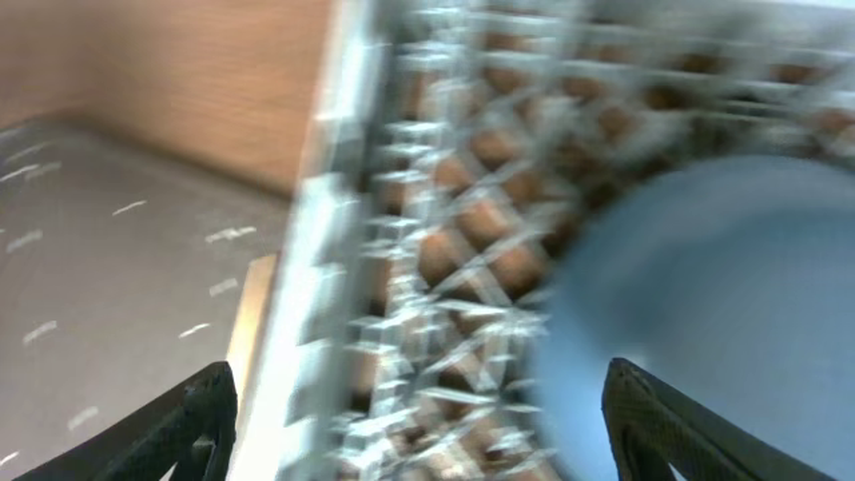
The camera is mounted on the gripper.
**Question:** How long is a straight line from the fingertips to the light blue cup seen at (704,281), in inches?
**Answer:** Around 5.2 in, I'd say.

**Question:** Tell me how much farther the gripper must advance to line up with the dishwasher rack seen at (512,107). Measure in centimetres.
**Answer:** About 23.4 cm along the axis.

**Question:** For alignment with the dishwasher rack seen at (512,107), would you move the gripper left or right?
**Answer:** Looks like right.

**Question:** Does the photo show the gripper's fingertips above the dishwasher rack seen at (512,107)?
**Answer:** No.

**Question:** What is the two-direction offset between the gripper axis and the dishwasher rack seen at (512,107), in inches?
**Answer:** Shift 2.3 in to the right and 1.2 in up.

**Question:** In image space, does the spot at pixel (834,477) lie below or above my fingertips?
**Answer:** The spot at pixel (834,477) appears below the fingertips in the image.

